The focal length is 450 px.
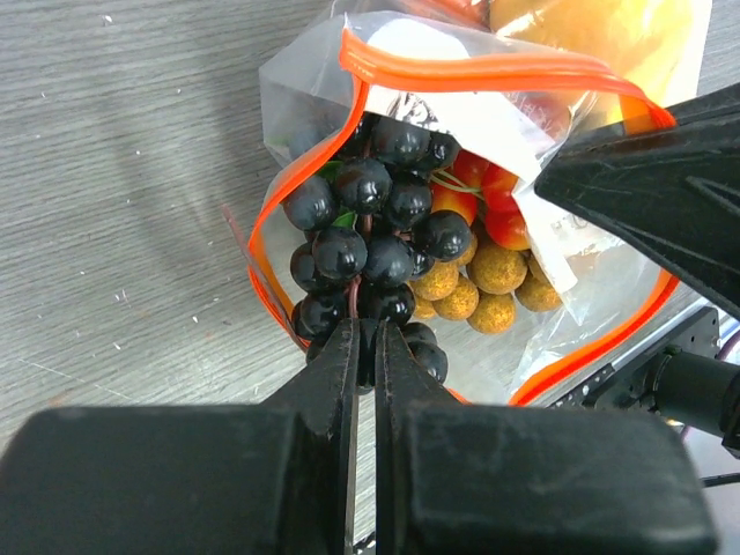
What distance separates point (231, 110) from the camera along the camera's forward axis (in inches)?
8.27

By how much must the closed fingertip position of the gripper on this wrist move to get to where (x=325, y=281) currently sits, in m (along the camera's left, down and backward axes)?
(0.013, -0.016, -0.008)

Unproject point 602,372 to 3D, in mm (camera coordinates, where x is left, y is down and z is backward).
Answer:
(-199, 80, -385)

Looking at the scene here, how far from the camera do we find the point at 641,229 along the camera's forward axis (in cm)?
12.2

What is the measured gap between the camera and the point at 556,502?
0.100 feet

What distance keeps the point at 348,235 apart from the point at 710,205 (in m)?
0.10

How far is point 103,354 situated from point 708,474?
0.61 metres

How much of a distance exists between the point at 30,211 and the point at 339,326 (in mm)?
139

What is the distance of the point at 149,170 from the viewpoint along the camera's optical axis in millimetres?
197

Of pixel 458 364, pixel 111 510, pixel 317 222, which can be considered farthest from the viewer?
pixel 458 364

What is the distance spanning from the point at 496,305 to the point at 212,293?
138mm

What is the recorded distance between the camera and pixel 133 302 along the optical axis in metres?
0.20

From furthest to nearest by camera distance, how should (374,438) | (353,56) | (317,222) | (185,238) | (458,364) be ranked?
(458,364) → (374,438) → (185,238) → (317,222) → (353,56)

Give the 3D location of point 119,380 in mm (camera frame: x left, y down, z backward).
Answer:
(113, 46, -202)

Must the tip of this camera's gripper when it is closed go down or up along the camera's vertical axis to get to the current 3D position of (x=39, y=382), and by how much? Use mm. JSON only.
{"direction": "down", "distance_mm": 26}

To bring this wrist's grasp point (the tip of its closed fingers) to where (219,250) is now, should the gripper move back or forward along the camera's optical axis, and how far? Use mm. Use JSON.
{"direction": "forward", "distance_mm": 66}

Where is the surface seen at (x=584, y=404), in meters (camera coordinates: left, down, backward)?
(-0.178, 0.104, -0.374)

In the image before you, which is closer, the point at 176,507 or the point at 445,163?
the point at 176,507

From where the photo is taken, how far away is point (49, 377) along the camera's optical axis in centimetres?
18.9

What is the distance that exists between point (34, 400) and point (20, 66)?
13.3 cm

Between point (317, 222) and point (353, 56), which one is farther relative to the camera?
point (317, 222)

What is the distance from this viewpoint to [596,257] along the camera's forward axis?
162 mm

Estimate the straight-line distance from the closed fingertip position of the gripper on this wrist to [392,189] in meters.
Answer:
0.05

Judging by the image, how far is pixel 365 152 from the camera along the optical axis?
15.1 centimetres

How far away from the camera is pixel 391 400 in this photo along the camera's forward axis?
0.272ft

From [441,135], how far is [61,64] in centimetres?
15.3
